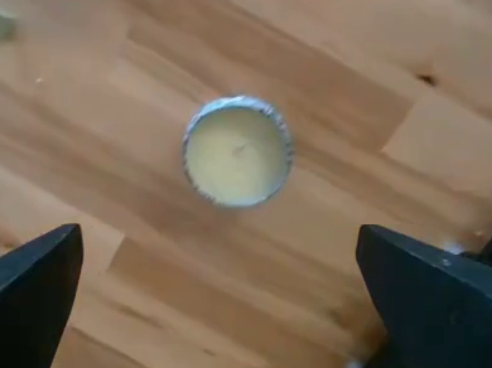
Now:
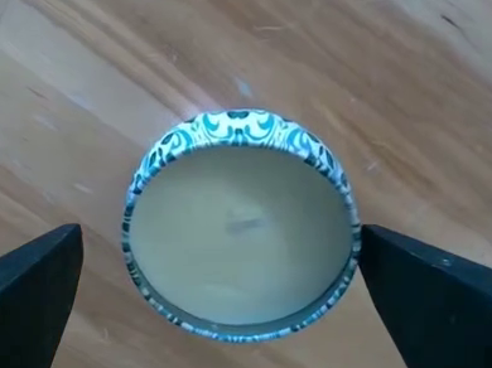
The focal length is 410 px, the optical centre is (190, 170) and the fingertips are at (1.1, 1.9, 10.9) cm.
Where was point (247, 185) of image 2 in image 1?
[237, 126]
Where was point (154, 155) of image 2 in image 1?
[193, 117]
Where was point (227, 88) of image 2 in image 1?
[224, 88]
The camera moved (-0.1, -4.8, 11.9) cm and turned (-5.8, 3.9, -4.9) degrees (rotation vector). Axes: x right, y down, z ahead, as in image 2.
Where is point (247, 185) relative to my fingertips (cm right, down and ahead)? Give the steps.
Same point in image 1: (237, 126)
Lens distortion: small
Without the rotation = (237, 126) rotated by (5.8, -3.9, 4.9) degrees = (215, 87)
Parallax in y = 87 - 185 = -98 px
Pixels from centre = 87 - 170 = -83 px
Depth = (focal length * move down - pixels from centre * move ahead) / parallax = (410 * (-4.8) - (-83) * 11.9) / (-98) = (-1968 - (-987.7)) / (-98) = -980.3 / (-98) = 10.0 cm
Right of the camera = (x - centre x) * depth / focal length = (247 - 190) * 10.0 / 410 = 1.4 cm
Down from the camera = (y - centre y) * depth / focal length = (185 - 170) * 10.0 / 410 = 0.4 cm
Offset = (right, down, depth) - fingertips = (1.4, 0.4, 10.0) - (1.1, 1.9, 10.9) = (0.3, -1.5, -0.9) cm
Between the fingers? maybe
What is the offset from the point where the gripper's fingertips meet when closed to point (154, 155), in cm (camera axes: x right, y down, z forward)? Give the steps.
Same point in image 1: (193, 117)
Lens distortion: small
Without the rotation = (193, 117) rotated by (5.8, -3.9, 4.9) degrees = (171, 73)
Parallax in y = 73 - 155 = -82 px
Pixels from centre = 73 - 170 = -97 px
Depth = (focal length * move down - pixels from centre * move ahead) / parallax = (410 * (-4.8) - (-97) * 11.9) / (-82) = (-1968 - (-1154.3)) / (-82) = -813.7 / (-82) = 9.9 cm
Right of the camera = (x - centre x) * depth / focal length = (154 - 190) * 9.9 / 410 = -0.9 cm
Down from the camera = (y - centre y) * depth / focal length = (155 - 170) * 9.9 / 410 = -0.4 cm
Offset = (right, down, depth) - fingertips = (-0.9, -0.4, 9.9) - (1.1, 1.9, 10.9) = (-2.0, -2.3, -1.0) cm
Between the fingers? no
